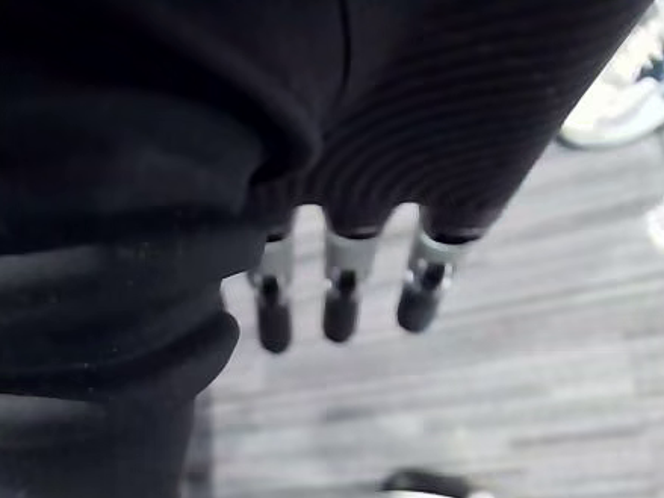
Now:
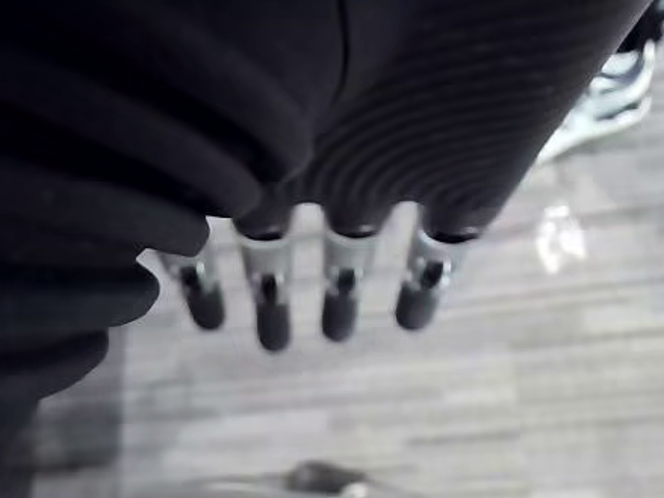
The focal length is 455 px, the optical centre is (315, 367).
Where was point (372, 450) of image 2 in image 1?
[474, 453]
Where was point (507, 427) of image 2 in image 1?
[626, 423]
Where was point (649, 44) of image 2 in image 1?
out of view
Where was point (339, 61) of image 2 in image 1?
on the gripper
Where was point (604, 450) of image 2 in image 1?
out of view
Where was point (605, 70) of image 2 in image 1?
out of view
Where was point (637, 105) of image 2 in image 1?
out of view
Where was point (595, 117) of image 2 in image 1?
out of view
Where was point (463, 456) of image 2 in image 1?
[577, 456]
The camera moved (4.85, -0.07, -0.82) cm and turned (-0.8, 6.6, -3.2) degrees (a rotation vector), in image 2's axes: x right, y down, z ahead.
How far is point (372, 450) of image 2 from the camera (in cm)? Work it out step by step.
In image 1: (474, 453)
Lens distortion: small
Corrected for the turn = (474, 453) rotated by (0.8, -6.6, 3.2) degrees = (412, 451)
Shift in x = 412 - 372 = 40 px
Pixels from centre = 412 - 315 = 97 px
Depth = (focal length * move right - pixels from centre * move ahead) / shift = (455 * 4.85 - 97 * (-0.82)) / 40 = (2206.75 - (-79.54)) / 40 = 2286.29 / 40 = 57.2 cm
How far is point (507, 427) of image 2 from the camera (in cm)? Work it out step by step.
In image 1: (626, 423)
Lens distortion: small
Corrected for the turn = (626, 423) rotated by (0.8, -6.6, 3.2) degrees = (551, 428)
Shift in x = 551 - 507 = 44 px
Pixels from centre = 551 - 315 = 236 px
Depth = (focal length * move right - pixels from centre * move ahead) / shift = (455 * 4.85 - 236 * (-0.82)) / 44 = (2206.75 - (-193.52)) / 44 = 2400.27 / 44 = 54.6 cm
